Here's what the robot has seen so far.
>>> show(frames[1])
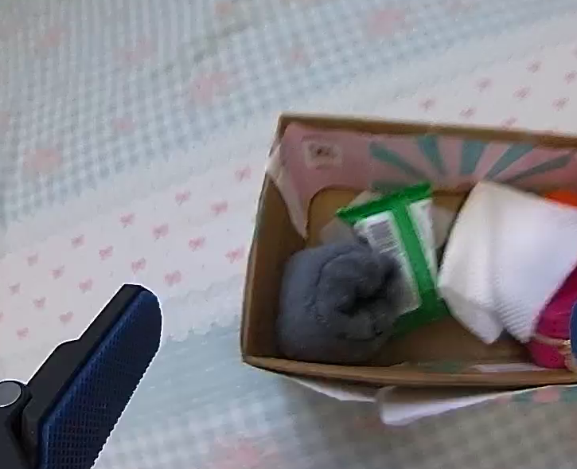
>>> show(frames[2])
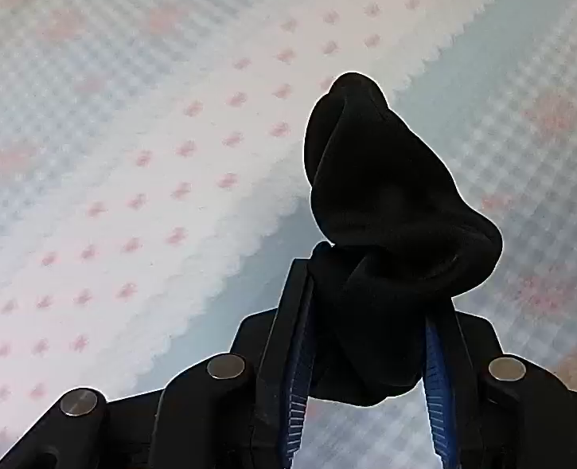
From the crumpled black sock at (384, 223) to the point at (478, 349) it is 3.2cm.
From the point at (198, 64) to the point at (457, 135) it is 24.1cm.
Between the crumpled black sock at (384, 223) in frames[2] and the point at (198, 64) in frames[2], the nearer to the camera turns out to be the crumpled black sock at (384, 223) in frames[2].
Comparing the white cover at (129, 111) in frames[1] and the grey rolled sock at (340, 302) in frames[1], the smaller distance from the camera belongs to the grey rolled sock.
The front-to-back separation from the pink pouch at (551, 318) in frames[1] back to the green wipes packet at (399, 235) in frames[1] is 7.8cm.
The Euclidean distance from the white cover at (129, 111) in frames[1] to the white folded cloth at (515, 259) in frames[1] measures 40.0cm.
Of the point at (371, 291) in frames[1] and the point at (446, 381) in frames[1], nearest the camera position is the point at (446, 381) in frames[1].
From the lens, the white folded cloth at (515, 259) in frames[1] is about 32.3cm away.
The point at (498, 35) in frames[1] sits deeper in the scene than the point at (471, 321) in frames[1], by 9.2cm.
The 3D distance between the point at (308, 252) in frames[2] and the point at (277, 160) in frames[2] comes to 8.1cm.
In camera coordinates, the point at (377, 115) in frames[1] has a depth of 43.9cm.
